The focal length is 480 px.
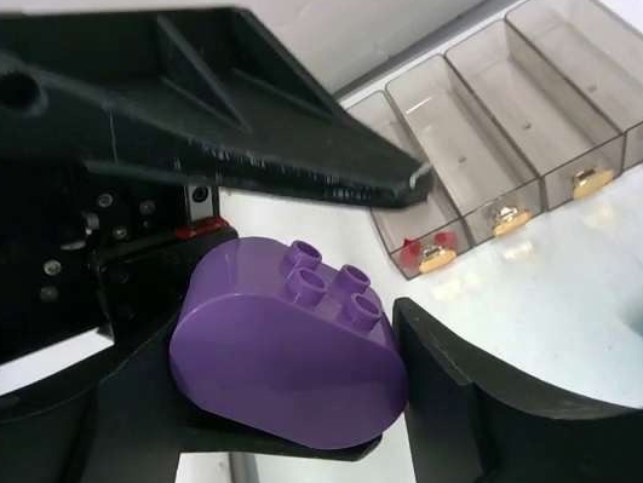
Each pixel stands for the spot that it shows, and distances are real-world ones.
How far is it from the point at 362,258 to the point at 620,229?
262 mm

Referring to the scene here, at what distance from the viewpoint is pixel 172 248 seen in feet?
0.530

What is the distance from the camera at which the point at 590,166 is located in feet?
1.463

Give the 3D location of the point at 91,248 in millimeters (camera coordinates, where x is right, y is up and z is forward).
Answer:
(-76, -2, 156)

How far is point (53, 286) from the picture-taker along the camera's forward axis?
15.4 centimetres

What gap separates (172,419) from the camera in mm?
114

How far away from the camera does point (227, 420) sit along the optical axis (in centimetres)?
13.8

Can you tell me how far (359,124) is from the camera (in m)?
0.104

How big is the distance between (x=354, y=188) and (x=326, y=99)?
0.029 meters

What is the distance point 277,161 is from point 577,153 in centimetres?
50.3

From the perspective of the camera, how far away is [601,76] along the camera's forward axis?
535 millimetres

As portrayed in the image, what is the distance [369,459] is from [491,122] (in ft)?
1.309

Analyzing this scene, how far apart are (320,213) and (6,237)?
0.506 metres

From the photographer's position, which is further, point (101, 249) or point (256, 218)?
point (256, 218)

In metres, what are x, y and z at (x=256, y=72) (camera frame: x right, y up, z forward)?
(-0.018, 0.045, 0.128)

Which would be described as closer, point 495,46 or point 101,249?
point 101,249

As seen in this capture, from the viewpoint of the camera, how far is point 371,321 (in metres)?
0.116

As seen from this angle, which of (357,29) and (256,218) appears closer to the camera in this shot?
(256,218)

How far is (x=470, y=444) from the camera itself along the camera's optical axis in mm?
77

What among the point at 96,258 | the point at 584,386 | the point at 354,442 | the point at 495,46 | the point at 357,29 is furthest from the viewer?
the point at 357,29

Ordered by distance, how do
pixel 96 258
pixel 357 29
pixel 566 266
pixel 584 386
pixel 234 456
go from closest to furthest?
pixel 96 258, pixel 584 386, pixel 566 266, pixel 234 456, pixel 357 29

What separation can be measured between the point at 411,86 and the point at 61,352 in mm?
626

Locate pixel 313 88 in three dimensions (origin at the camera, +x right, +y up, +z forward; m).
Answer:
(-0.002, 0.036, 0.114)
